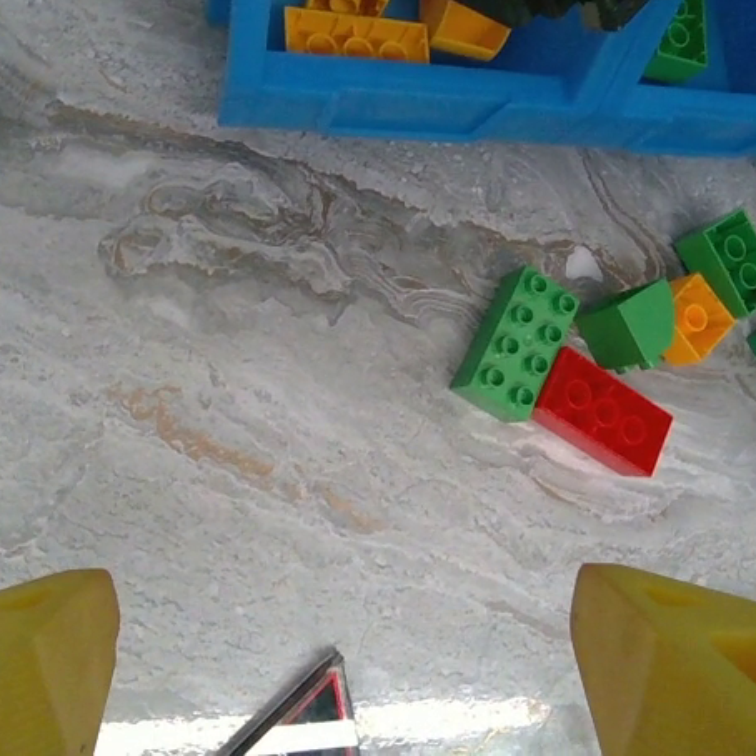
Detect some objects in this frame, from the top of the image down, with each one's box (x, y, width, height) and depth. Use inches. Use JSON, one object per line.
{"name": "orange toy brick", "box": [285, 7, 143, 56], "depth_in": 10.8}
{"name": "green toy brick", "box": [451, 266, 127, 155], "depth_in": 10.9}
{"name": "orange toy brick", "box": [663, 273, 71, 92], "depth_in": 12.3}
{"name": "green toy brick", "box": [576, 280, 98, 91], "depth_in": 11.4}
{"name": "red toy brick", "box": [533, 346, 140, 130], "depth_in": 11.4}
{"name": "black triangular object", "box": [216, 649, 144, 107], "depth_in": 10.0}

